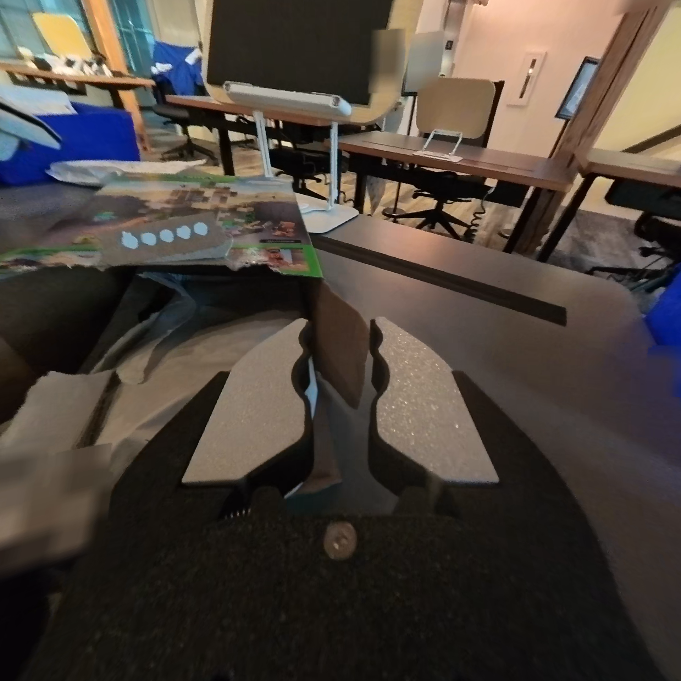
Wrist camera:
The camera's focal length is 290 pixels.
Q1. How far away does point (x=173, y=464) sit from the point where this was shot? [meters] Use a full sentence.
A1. The z-distance from the camera to point (x=173, y=464) is 0.066 m.

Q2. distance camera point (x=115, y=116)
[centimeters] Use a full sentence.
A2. Point (x=115, y=116) has a depth from the camera of 61.2 cm.

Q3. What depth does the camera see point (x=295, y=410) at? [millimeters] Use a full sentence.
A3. Point (x=295, y=410) sits 80 mm from the camera.

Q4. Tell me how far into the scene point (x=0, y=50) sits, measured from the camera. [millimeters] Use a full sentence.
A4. The camera is separated from point (x=0, y=50) by 4772 mm.

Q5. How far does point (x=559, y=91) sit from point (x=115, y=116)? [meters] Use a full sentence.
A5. Taking depth into account, point (x=115, y=116) and point (x=559, y=91) are 6.807 m apart.

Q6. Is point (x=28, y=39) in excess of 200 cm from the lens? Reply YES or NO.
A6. YES

